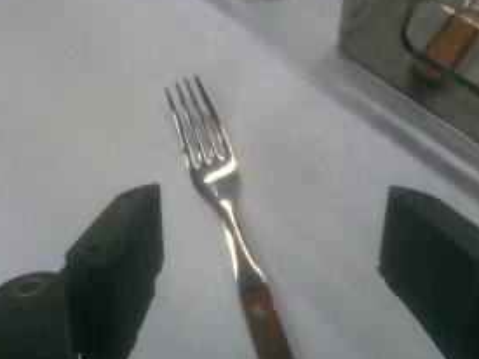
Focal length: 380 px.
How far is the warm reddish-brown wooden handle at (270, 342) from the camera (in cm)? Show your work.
True size ≈ 1.3 cm
Opposite edges: (254, 348), (284, 338)
Apparent size = √((284 − 254)² + (348 − 338)²) = 32 px
Depth = focal length × true size ÷ apparent size = 380 × 1.3 ÷ 32 = 15.4 cm
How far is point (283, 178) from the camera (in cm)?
18.6
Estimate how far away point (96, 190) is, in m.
0.199
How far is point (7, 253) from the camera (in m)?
0.196
